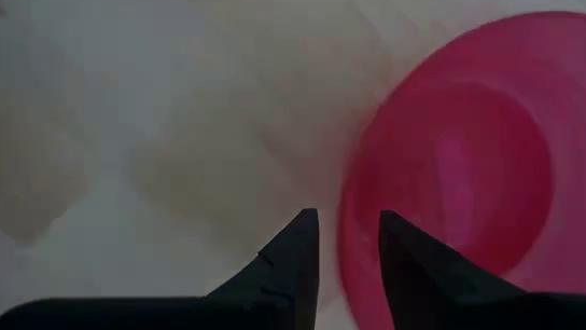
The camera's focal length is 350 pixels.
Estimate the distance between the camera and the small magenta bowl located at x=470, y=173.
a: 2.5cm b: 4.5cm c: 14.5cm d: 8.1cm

c

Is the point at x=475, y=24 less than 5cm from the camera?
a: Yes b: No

b

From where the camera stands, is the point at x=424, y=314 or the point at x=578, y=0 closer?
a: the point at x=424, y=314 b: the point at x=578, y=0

a

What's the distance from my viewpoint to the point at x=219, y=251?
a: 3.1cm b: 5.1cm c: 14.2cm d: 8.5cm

c

